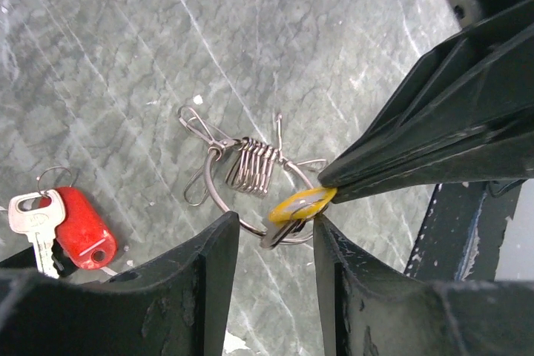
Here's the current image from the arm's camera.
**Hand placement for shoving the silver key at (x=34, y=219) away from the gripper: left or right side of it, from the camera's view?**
Right

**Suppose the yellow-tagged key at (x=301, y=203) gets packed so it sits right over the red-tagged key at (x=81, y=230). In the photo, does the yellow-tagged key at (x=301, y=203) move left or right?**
Left

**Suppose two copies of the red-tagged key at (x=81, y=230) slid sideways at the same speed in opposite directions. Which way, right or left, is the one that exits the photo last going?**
Right

